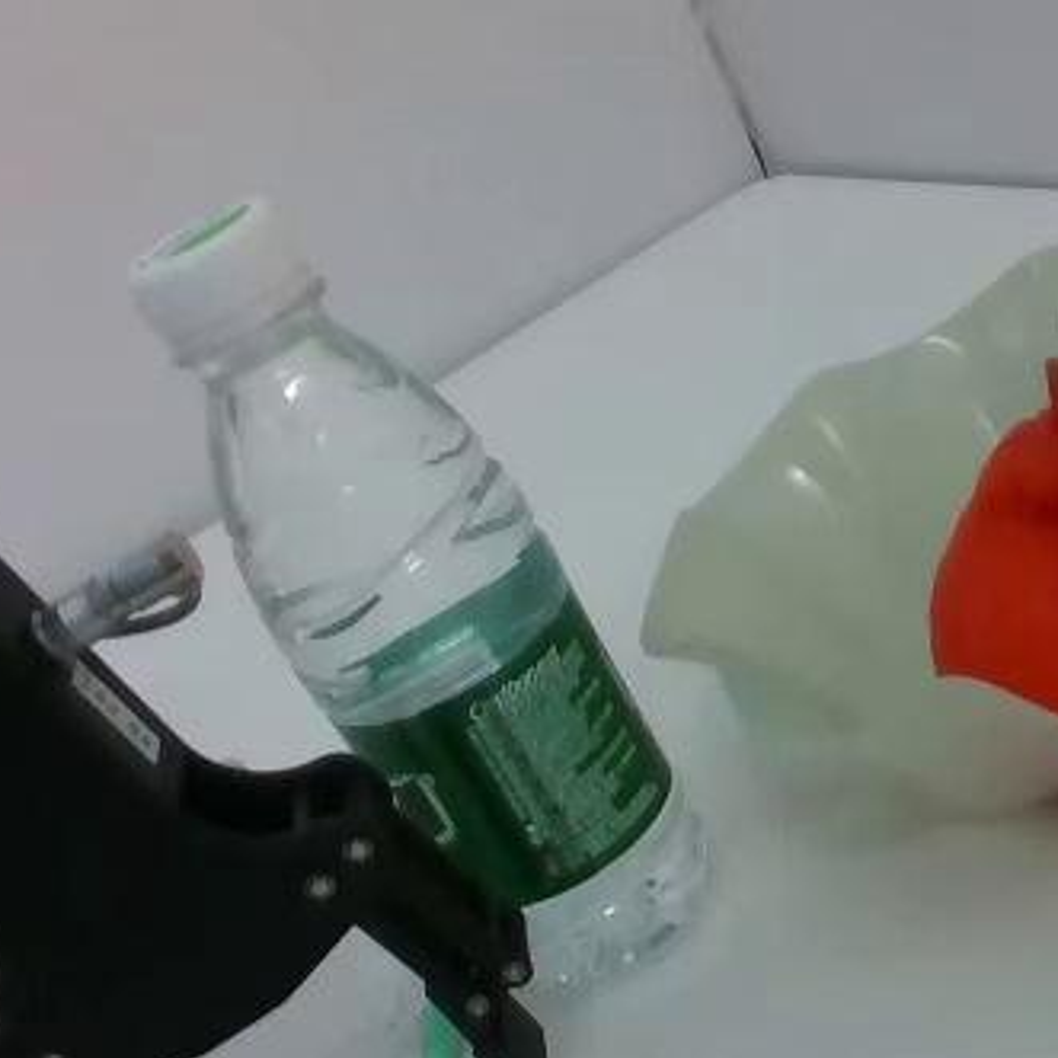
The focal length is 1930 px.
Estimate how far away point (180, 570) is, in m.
0.331
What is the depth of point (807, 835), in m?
0.452
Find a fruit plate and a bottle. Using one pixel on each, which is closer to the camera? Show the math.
Fruit plate: pixel (791, 583), depth ≈ 48.6 cm
Bottle: pixel (401, 573), depth ≈ 38.3 cm
Comparison: 38.3 < 48.6
Closer to the camera: bottle
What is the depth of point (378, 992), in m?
0.475
